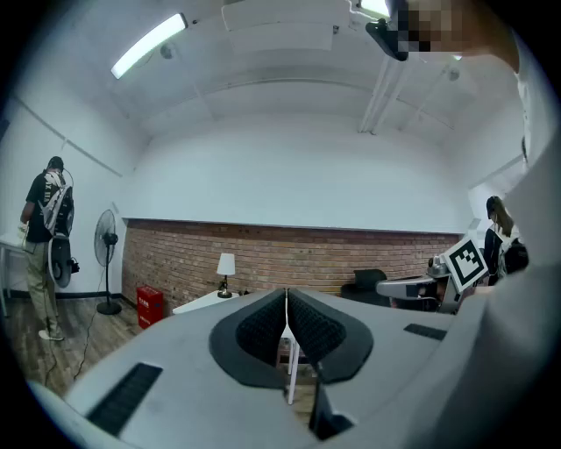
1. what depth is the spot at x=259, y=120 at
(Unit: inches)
61.6 inches.
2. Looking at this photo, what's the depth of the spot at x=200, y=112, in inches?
57.8 inches.
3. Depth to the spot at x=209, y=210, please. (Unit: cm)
127.2 centimetres.
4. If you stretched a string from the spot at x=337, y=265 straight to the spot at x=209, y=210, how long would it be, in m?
1.402 metres.
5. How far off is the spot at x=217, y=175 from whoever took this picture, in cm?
136.6 centimetres.
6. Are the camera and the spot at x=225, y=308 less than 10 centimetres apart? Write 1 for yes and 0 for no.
1
